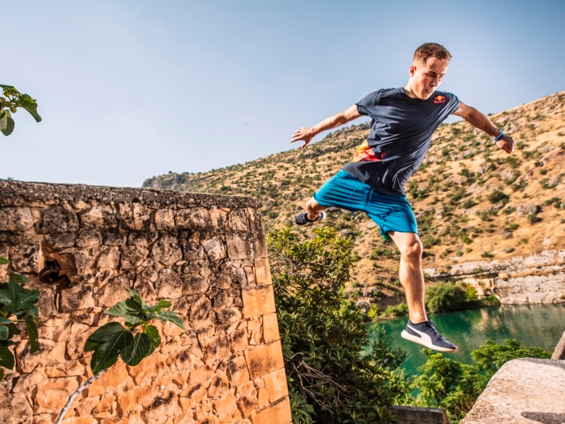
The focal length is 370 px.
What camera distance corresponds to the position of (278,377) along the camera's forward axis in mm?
2912

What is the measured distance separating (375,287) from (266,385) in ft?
79.3

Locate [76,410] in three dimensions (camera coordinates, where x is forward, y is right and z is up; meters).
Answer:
(1.99, -1.14, -1.10)

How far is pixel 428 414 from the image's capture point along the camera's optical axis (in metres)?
5.26

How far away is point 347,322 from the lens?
5325 mm

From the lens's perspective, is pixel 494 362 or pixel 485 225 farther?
pixel 485 225

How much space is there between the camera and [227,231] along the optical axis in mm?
2843

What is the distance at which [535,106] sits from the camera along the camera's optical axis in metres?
42.9

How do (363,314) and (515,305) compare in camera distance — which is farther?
(515,305)

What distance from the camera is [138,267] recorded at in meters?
2.33

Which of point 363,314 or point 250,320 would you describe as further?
point 363,314

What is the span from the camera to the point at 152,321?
2.32 metres

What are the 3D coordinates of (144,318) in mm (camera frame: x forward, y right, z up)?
(1615, -614, -475)

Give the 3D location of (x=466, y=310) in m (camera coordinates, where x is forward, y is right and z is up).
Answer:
(26.39, 12.77, -6.84)

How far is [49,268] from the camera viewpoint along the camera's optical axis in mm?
2013

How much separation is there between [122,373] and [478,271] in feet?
96.7

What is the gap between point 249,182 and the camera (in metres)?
35.0

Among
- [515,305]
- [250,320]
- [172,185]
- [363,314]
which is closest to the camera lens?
[250,320]

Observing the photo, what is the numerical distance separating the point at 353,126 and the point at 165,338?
54.8m

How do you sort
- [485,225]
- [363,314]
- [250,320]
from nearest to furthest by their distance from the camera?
[250,320] → [363,314] → [485,225]

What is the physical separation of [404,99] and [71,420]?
267cm

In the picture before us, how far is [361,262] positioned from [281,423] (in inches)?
1054

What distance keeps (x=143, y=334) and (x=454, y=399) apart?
1138 cm
